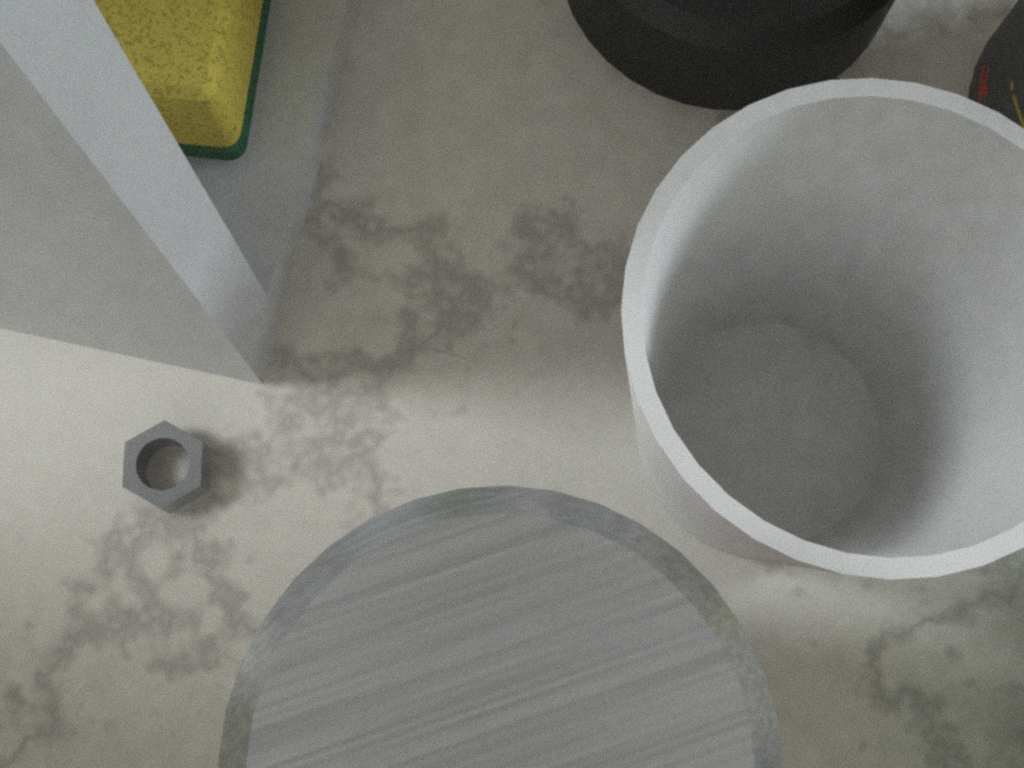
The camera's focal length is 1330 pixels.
What's the minimum gripper opening that fits around the nut at (x=144, y=452)?
0.020 metres
Compute the depth of the cup at (x=837, y=332) in camera coordinates.
0.279 metres
